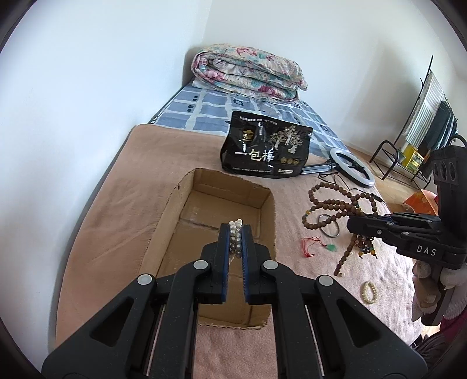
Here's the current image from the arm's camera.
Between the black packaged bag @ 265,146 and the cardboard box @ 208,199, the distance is 19.6 cm.
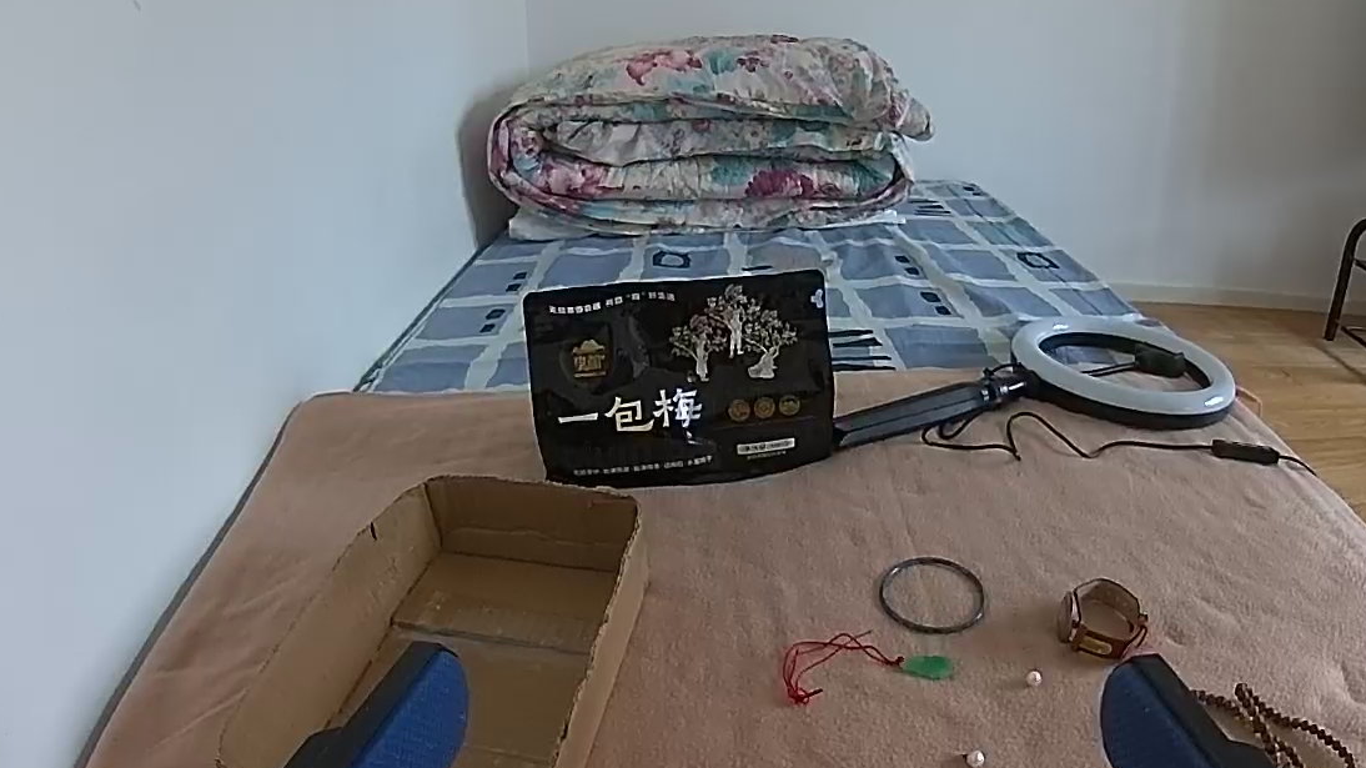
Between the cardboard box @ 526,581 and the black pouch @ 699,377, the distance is 20.7 cm.
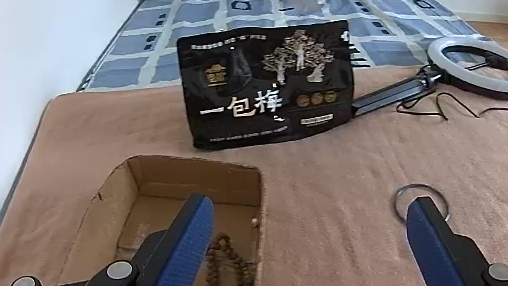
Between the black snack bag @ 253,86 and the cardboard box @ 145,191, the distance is 19.5 cm.
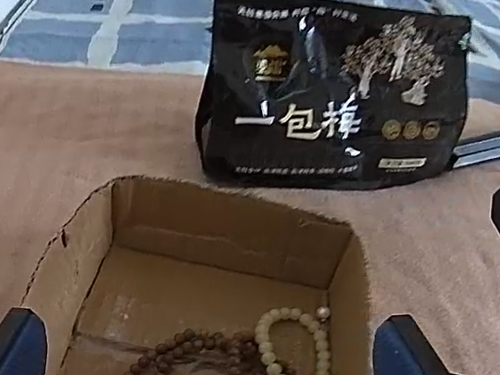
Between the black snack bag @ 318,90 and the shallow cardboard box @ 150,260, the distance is 18.9 cm.
